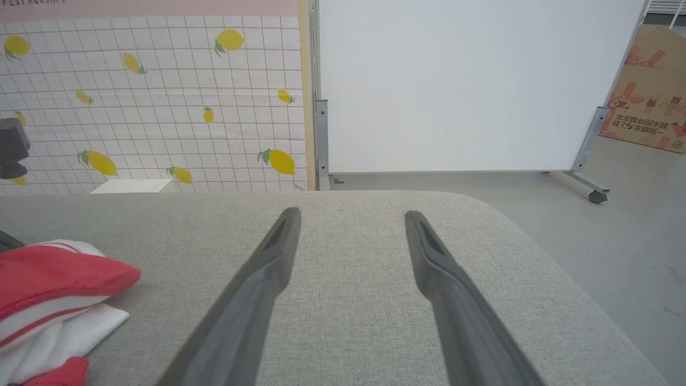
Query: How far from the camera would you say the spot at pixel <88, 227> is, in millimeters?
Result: Roughly 297 millimeters from the viewpoint.
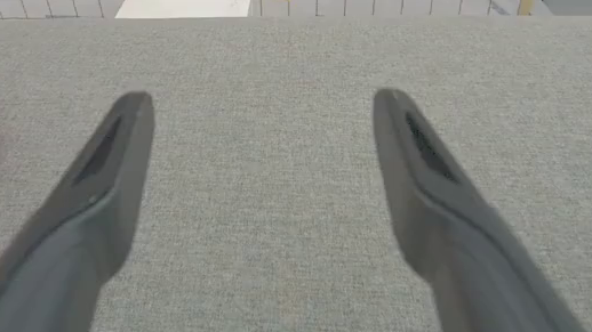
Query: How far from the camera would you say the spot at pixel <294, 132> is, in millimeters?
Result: Roughly 330 millimeters from the viewpoint.
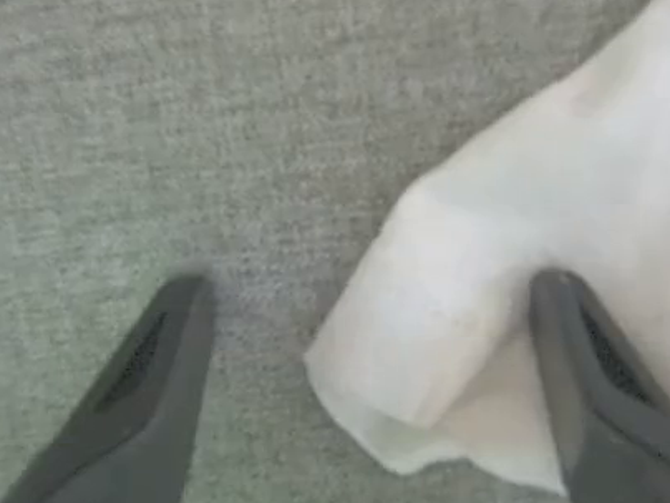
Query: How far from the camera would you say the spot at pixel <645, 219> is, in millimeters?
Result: Roughly 107 millimeters from the viewpoint.
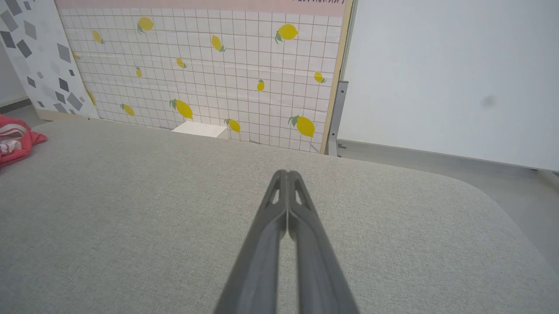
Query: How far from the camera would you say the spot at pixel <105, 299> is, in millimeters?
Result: Roughly 197 millimeters from the viewpoint.
